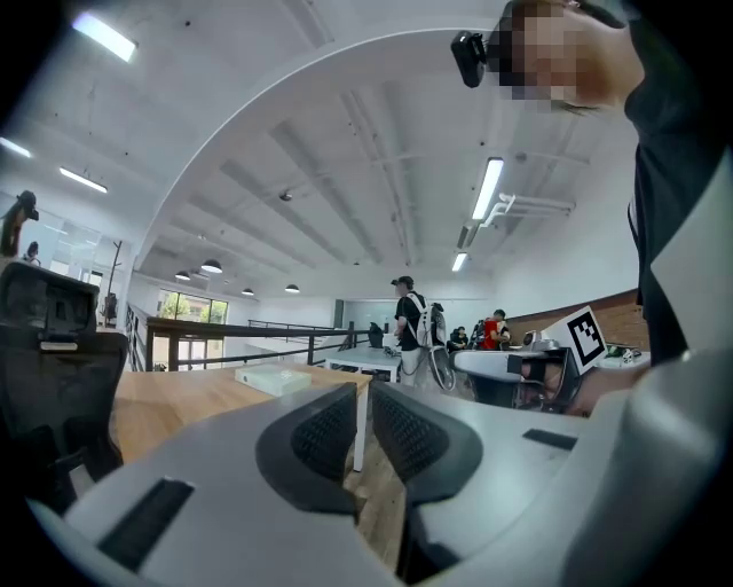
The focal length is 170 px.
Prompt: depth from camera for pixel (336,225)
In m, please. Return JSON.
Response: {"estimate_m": 4.71}

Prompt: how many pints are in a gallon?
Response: 8 pints

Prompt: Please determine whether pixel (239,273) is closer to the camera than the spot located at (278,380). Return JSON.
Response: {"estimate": false}

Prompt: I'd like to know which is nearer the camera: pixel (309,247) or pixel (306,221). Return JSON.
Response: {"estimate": "pixel (306,221)"}

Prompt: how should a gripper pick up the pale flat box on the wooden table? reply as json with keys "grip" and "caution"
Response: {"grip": "close the jaws gently on two opposite sides", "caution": "don't squeeze hard, it may crush"}

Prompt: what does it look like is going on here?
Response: people working with hand-held grippers in an office

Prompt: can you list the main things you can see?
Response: gripper jaws, tables, office chair, railing, people, backpack, ceiling lights, black and white square marker

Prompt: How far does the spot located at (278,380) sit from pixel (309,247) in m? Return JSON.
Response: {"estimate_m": 5.95}

